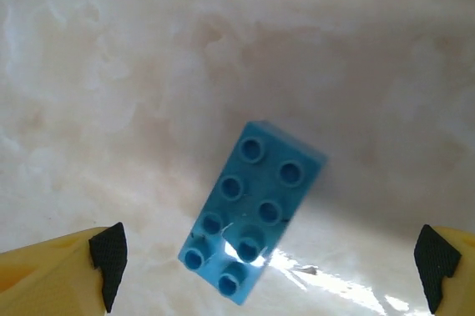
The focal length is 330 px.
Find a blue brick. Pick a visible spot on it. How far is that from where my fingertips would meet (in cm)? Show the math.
Where the fingertips would meet: at (269, 243), depth ≈ 9.3 cm
Blue brick: at (271, 169), depth ≈ 12.0 cm
Ahead = object depth − fingertip depth = 12.0 − 9.3 = 2.7 cm
Right of the fingertips ≈ 0.1 cm
Down from the fingertips ≈ -1.7 cm
Distance = √(ahead² + right² + down²) = √(2.7² + 0.1² + (-1.7)²) = 3.2 cm
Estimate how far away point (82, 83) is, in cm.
16.8
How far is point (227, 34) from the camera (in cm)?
14.4
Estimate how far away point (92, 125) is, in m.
0.166
